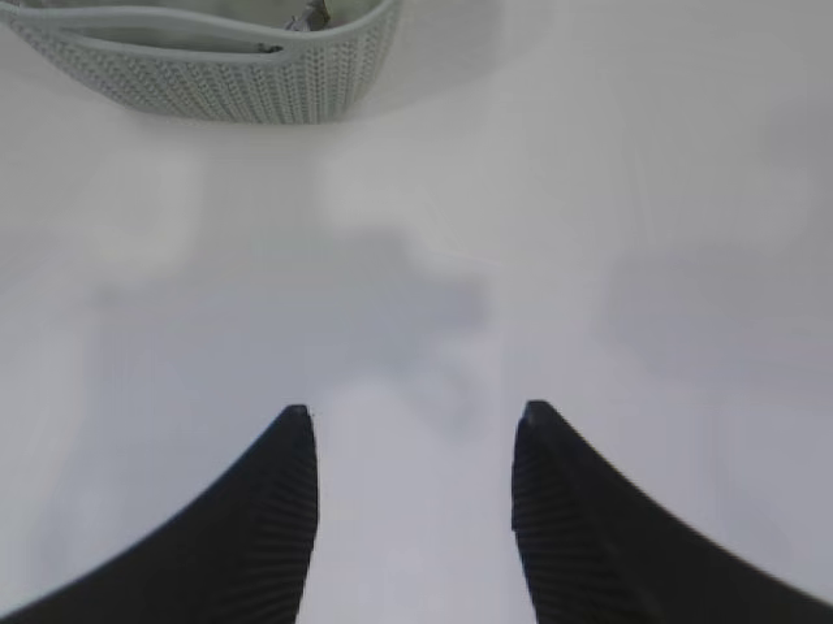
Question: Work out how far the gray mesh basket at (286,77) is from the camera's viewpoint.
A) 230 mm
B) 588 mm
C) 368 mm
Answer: A

